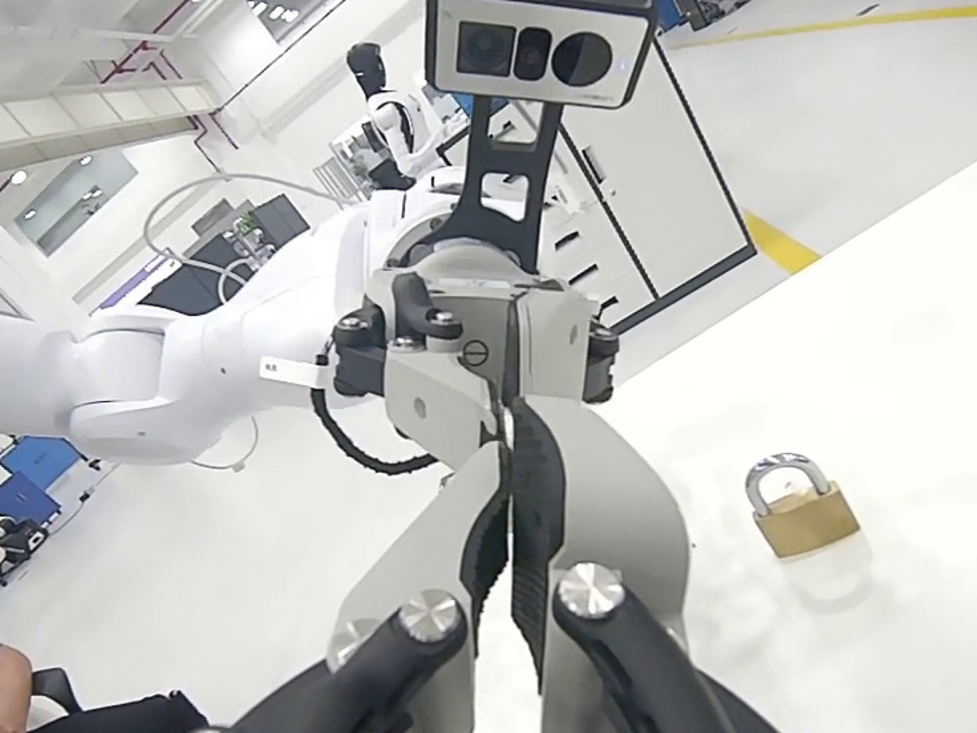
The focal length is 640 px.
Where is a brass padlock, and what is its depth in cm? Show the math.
Position in the image: (810, 518)
Edge pixels: (756, 525), (833, 482)
Span in the image = √((833 - 756)² + (525 - 482)²) = 88 px
Actual span ≈ 4.2 cm
Depth = focal length · actual span / span in the image = 640 · 4.2 / 88 = 30.5 cm
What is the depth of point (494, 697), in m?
0.405
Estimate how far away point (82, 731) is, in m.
1.180
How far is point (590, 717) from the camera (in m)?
0.088
